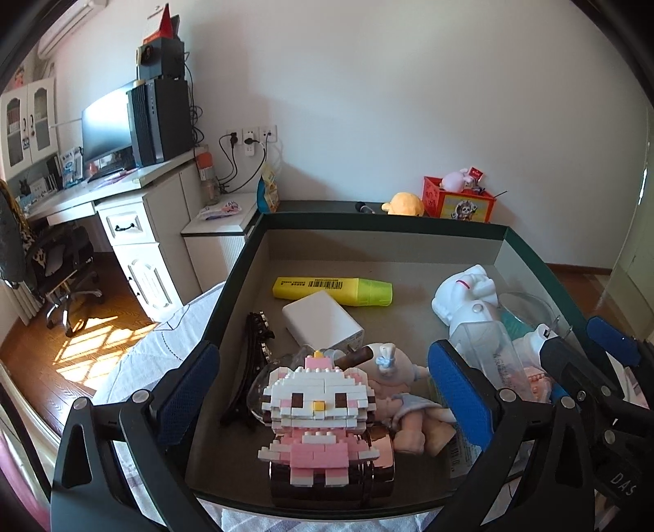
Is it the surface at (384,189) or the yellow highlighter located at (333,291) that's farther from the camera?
That would be the surface at (384,189).
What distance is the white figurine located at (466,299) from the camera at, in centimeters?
It's 15.8 centimeters away.
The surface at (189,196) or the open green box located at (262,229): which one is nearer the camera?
Closer: the open green box located at (262,229)
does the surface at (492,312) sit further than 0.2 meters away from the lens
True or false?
false
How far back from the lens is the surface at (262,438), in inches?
Its depth is about 4.8 inches.
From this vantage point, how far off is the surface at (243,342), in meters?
About 0.169 meters from the camera.
